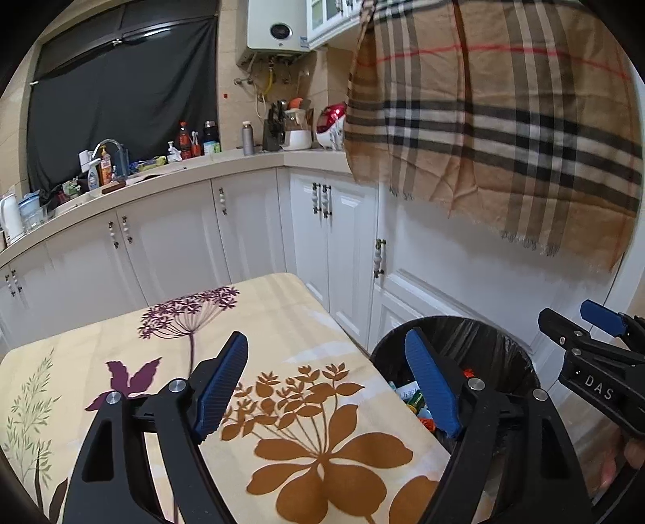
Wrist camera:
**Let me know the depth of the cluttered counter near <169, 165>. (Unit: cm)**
117.7 cm

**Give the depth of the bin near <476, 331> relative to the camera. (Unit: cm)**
37.7 cm

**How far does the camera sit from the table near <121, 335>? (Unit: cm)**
26.7 cm

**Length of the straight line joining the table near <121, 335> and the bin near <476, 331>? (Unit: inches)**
23.2 in

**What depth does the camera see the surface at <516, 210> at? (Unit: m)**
0.288 m

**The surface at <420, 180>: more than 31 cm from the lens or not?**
yep

